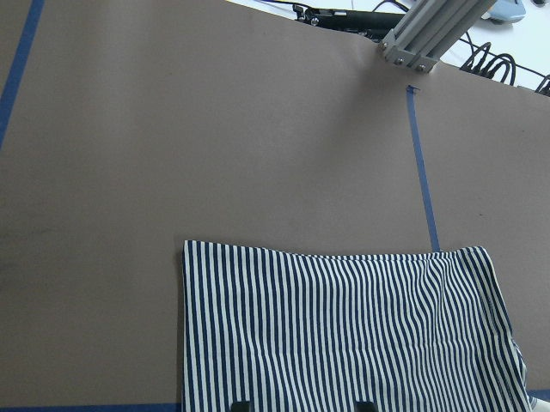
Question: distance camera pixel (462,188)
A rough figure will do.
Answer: 46 centimetres

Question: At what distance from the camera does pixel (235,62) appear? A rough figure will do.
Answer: 41 centimetres

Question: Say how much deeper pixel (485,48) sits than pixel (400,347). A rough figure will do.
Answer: 27 centimetres

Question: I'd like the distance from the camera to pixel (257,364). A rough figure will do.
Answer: 30 centimetres

